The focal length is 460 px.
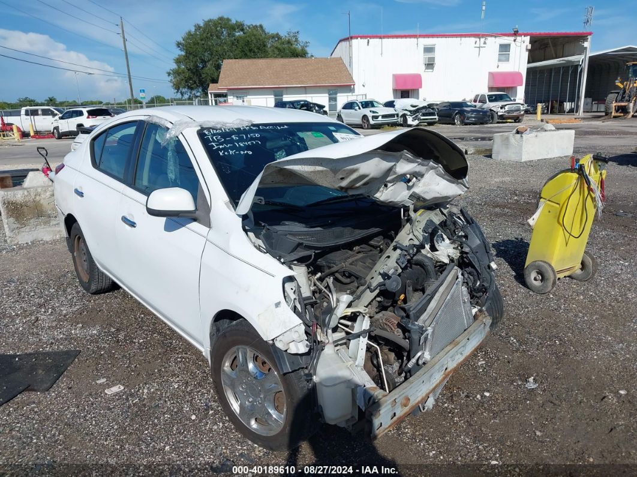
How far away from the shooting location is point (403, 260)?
2820 mm

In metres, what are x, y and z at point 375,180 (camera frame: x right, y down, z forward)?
(0.34, -0.35, 2.73)

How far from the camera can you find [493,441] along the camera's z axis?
2.79 m

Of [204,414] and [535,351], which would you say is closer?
[204,414]

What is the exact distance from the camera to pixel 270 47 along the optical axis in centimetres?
6569

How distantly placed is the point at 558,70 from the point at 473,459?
49.6 metres

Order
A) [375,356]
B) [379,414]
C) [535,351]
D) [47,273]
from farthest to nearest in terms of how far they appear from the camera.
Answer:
[47,273] → [535,351] → [375,356] → [379,414]

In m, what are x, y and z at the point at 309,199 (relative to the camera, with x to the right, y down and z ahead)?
(-0.07, -0.28, 3.24)

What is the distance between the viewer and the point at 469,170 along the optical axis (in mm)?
11969

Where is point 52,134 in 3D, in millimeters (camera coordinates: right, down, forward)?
(-18210, -7144, 31219)

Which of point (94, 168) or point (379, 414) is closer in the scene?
point (379, 414)

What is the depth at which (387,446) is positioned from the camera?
2783mm

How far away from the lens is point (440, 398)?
3205 millimetres

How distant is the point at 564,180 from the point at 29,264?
20.9 ft

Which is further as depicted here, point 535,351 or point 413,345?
point 535,351

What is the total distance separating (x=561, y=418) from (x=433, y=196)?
1663mm

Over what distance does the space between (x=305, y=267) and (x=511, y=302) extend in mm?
2885

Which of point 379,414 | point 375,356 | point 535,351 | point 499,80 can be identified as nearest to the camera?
point 379,414

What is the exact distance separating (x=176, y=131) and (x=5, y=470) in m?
2.29

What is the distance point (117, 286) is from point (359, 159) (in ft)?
11.4

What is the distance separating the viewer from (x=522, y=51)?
4034 centimetres

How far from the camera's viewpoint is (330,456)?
2695mm

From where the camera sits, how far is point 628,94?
29797mm
